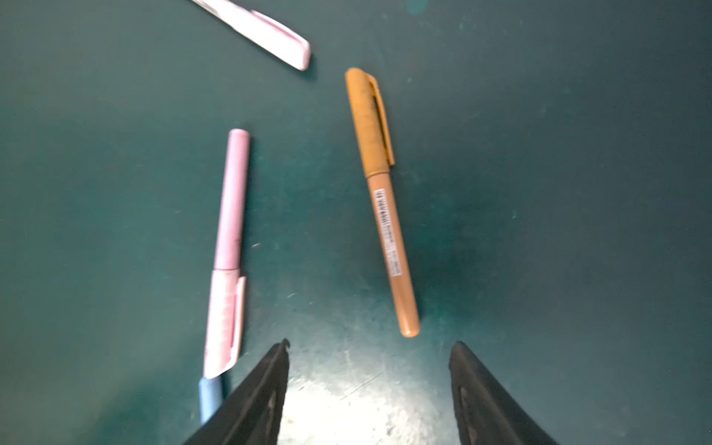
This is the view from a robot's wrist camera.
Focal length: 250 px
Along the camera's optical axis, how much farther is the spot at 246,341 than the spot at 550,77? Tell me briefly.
By about 2.4 cm.

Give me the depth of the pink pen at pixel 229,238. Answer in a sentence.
It's 14.9 cm away.

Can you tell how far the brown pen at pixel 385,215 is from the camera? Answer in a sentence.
Its depth is about 13.1 cm.

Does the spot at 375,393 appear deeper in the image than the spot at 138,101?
No.

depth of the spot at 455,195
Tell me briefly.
Maybe 13.6 cm.

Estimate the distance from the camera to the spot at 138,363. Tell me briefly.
Close to 16.7 cm.

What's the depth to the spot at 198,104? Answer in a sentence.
Its depth is about 17.1 cm.

